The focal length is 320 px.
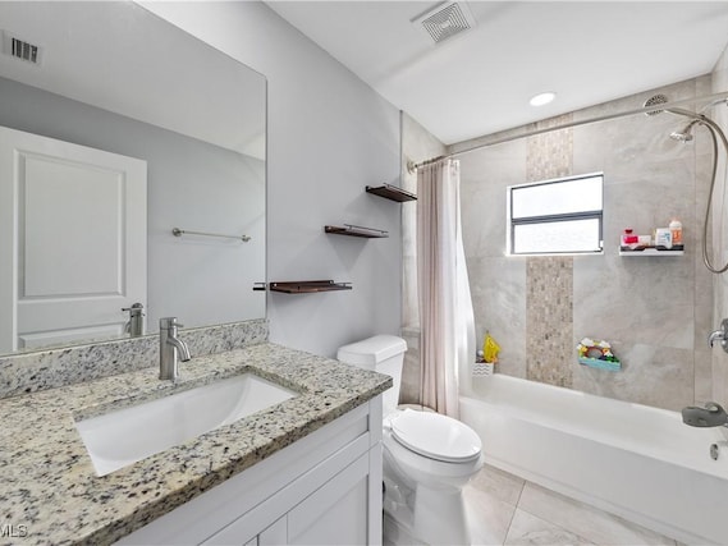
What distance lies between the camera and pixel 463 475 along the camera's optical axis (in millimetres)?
1335

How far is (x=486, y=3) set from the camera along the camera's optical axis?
1434mm

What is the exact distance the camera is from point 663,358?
2147 mm

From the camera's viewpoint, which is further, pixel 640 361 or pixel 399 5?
pixel 640 361

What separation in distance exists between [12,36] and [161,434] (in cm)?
113

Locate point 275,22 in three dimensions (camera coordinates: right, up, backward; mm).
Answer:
(-414, 1160, -1456)

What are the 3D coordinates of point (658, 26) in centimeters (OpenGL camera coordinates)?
(141, 119, -161)

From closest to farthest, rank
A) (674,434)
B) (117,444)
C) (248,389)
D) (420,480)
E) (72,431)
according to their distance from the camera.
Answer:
(72,431)
(117,444)
(248,389)
(420,480)
(674,434)

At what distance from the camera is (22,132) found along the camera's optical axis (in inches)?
31.3

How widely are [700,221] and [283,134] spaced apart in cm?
249

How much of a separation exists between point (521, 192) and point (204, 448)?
9.30ft

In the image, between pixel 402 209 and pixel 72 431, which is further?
pixel 402 209

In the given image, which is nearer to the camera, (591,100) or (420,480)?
(420,480)

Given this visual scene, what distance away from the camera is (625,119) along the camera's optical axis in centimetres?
226

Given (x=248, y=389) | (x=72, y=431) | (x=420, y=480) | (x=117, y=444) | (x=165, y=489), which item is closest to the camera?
(x=165, y=489)

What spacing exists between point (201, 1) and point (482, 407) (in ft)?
8.25

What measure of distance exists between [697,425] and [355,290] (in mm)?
1804

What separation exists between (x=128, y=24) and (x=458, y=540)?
236 centimetres

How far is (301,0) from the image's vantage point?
140cm

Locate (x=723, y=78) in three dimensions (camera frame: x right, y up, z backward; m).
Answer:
(1.92, 1.04, -1.82)

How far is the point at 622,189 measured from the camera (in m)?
2.27

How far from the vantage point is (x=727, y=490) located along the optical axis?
1443 mm

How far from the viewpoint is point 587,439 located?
1752mm
